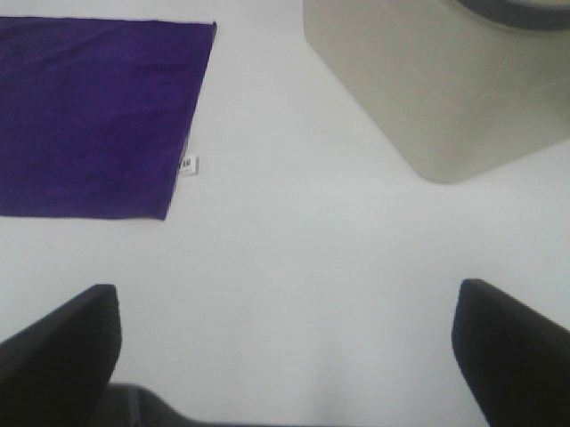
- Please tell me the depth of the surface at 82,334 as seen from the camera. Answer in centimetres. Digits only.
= 9.9
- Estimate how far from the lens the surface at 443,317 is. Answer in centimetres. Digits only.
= 36.2
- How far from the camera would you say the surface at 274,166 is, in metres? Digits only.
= 0.456
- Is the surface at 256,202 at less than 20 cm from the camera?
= No
